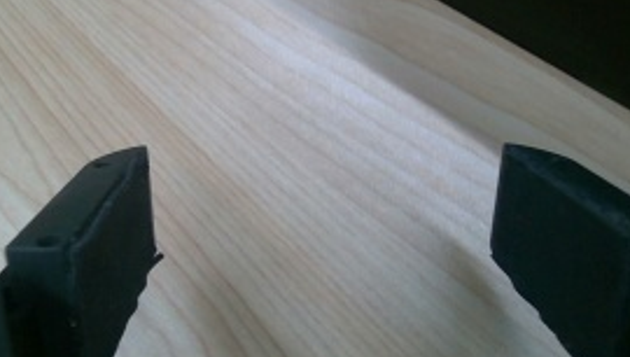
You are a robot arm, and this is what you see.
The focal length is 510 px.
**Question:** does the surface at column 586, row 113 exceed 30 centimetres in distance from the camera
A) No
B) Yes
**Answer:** A

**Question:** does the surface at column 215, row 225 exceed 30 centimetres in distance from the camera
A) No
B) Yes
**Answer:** A

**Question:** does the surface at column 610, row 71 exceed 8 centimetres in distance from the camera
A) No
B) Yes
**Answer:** B

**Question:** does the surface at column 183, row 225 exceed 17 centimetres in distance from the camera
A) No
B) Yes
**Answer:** A

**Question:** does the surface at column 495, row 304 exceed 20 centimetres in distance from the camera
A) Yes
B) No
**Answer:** B

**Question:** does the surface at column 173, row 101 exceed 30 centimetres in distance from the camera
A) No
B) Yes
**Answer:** A

